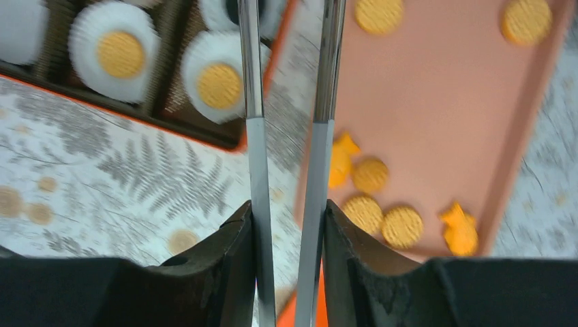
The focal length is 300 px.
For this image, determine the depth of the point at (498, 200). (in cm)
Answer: Approximately 33.0 cm.
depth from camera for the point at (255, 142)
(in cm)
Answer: Approximately 12.2 cm.
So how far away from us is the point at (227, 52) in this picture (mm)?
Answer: Approximately 315 mm.
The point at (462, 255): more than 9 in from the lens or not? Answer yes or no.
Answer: Yes.
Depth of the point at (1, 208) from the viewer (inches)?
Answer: Approximately 13.8 in.
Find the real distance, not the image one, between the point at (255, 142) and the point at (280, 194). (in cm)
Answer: Approximately 23.8 cm.
